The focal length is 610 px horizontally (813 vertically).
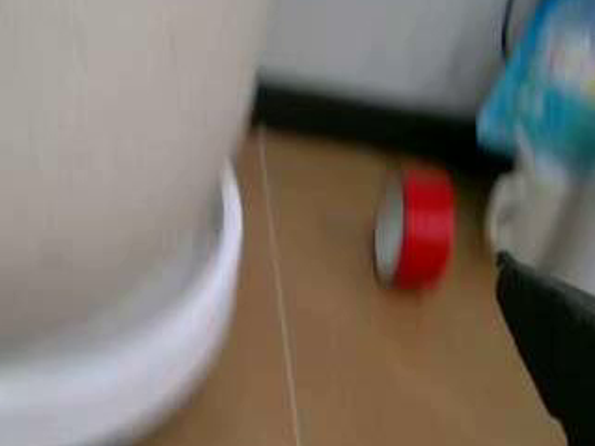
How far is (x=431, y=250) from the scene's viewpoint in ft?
1.975

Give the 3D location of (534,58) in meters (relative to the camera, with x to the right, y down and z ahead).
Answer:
(0.246, -0.130, 0.715)

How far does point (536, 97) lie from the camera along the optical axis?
706 mm

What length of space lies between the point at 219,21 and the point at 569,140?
486 millimetres

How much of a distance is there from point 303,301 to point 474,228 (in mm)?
257

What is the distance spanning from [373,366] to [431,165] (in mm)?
343

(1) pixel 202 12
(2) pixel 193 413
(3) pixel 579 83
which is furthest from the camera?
(3) pixel 579 83

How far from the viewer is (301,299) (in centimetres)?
57.2

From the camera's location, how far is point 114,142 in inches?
11.70

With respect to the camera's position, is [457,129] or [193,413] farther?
[457,129]

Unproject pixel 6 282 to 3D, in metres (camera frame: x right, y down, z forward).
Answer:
(-0.155, 0.024, 0.300)

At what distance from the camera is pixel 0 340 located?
1.044 ft

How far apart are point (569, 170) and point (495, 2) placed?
0.230 metres

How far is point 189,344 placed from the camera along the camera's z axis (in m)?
0.392

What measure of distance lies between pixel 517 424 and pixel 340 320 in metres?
0.156

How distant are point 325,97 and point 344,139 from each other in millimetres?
46

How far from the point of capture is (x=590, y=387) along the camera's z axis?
10.6 cm

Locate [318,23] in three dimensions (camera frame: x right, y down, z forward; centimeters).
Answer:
(2.2, -19.4, 81.8)

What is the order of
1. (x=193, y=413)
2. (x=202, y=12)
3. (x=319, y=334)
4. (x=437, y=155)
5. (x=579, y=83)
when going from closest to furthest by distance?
(x=202, y=12) < (x=193, y=413) < (x=319, y=334) < (x=579, y=83) < (x=437, y=155)

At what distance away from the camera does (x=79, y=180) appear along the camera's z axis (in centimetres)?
29.3

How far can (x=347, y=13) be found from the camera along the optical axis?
82.0 cm

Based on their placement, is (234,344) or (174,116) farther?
(234,344)
